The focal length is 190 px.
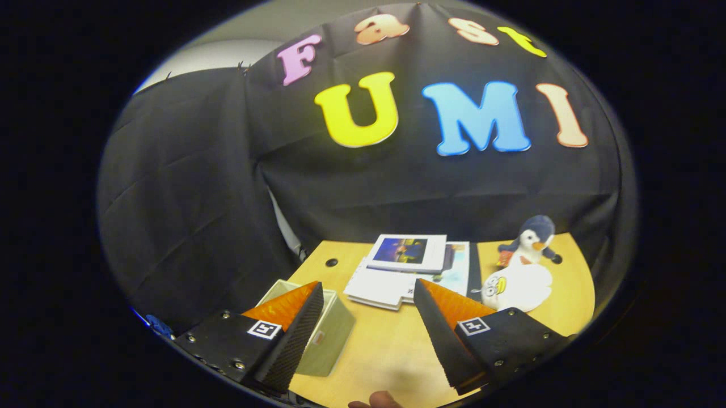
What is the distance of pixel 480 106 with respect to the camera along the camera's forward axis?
0.438 metres

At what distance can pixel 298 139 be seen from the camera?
2.508 feet

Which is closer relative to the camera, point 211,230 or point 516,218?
point 516,218

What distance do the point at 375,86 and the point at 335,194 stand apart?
0.561 m

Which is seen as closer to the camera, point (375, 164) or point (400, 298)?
point (400, 298)

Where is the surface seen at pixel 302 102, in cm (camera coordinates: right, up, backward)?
(-30.3, 55.9, -65.9)

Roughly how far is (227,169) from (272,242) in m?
0.570

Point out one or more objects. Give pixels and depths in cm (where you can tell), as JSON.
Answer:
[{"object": "pale green storage box", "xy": [329, 335], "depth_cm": 31.0}, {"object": "penguin plush", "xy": [534, 238]}, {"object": "wooden table", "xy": [385, 351]}]

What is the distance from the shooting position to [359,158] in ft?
2.339

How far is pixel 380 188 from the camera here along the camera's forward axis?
748 millimetres

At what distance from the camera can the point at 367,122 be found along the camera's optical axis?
0.628m

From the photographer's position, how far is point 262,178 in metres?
0.968

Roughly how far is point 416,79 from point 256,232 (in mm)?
1138

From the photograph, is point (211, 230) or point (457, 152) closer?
point (457, 152)

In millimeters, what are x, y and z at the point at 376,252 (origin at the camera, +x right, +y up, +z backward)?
(22, -151, -586)

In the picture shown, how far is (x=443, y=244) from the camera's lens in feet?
1.721

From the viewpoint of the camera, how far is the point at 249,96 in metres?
0.712

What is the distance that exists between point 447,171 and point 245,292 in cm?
120.7
